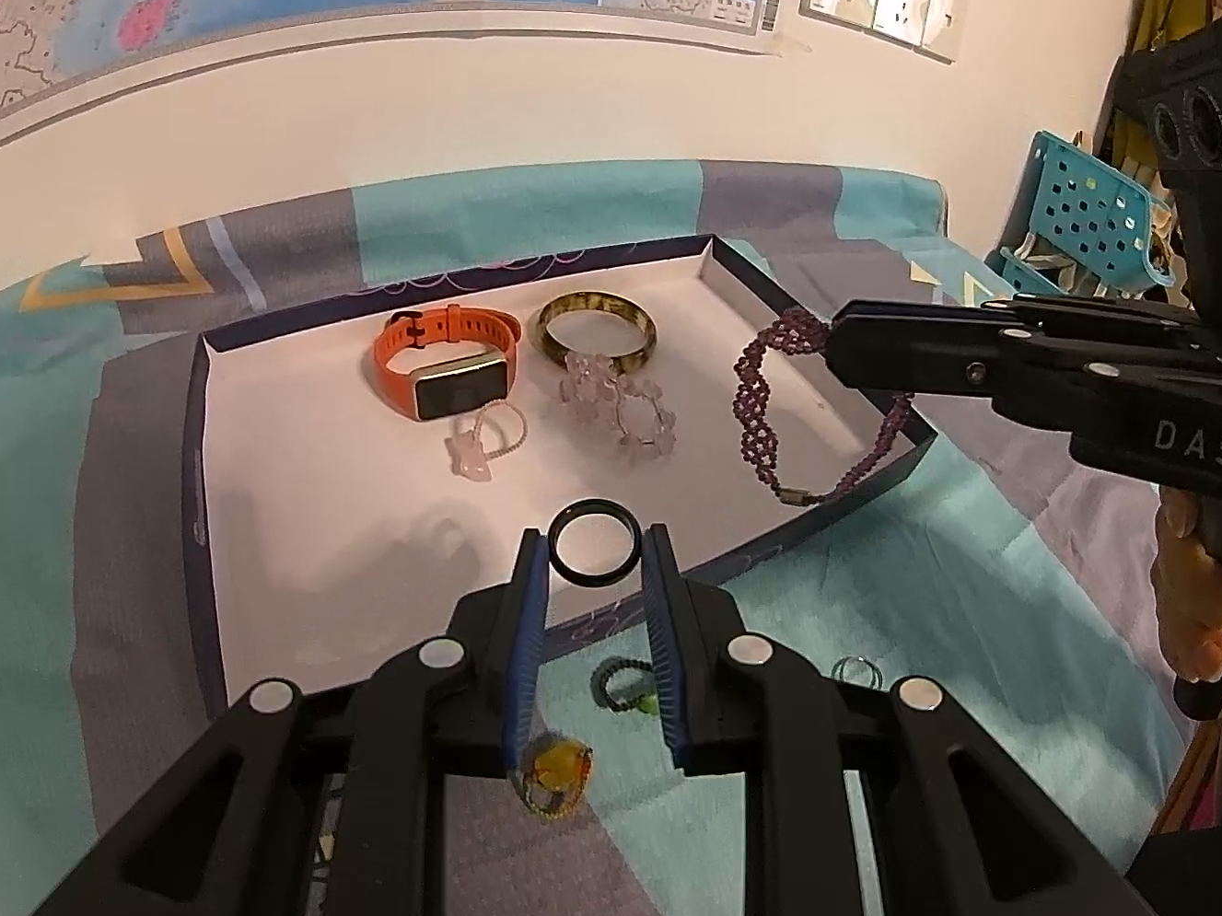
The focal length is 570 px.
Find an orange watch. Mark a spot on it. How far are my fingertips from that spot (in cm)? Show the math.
Where the fingertips would meet: pixel (589, 548), depth ~ 13.1 cm
Orange watch: pixel (446, 371), depth ~ 22.5 cm
Ahead = object depth - fingertip depth = 22.5 - 13.1 = 9.4 cm
Right of the fingertips ~ -5.8 cm
Down from the fingertips ~ -4.6 cm
Straight-line distance = sqrt(ahead**2 + right**2 + down**2) = sqrt(9.4**2 + (-5.8)**2 + (-4.6)**2) = 12.0 cm
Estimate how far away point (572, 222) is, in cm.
37.4
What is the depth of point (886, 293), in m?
0.375
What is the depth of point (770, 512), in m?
0.223
